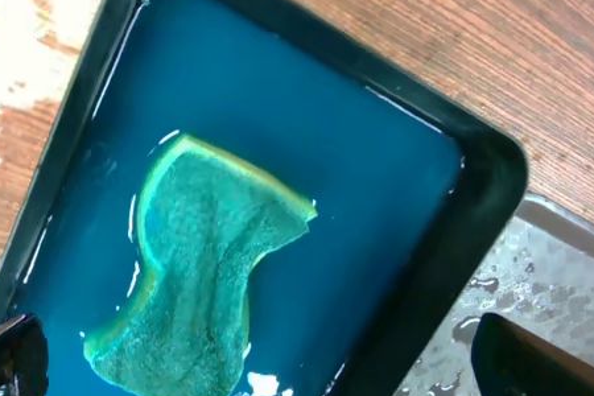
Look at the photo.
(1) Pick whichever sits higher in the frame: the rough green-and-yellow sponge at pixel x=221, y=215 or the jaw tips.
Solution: the rough green-and-yellow sponge at pixel x=221, y=215
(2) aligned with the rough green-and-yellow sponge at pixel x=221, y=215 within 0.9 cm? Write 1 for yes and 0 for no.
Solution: 0
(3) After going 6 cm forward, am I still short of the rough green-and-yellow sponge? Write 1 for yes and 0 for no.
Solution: 1
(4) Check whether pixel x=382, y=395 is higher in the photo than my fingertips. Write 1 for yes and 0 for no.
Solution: 0
